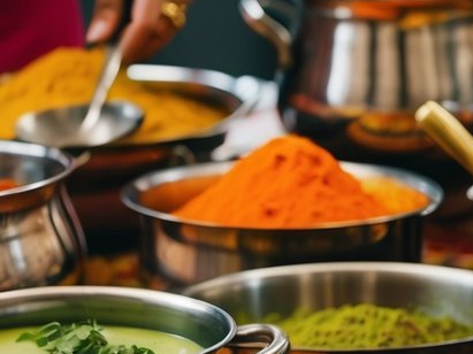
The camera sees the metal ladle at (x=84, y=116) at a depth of 205.3 cm.
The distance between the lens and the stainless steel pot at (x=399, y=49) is 205.0 cm.
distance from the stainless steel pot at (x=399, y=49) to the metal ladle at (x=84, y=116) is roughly 23.9 cm
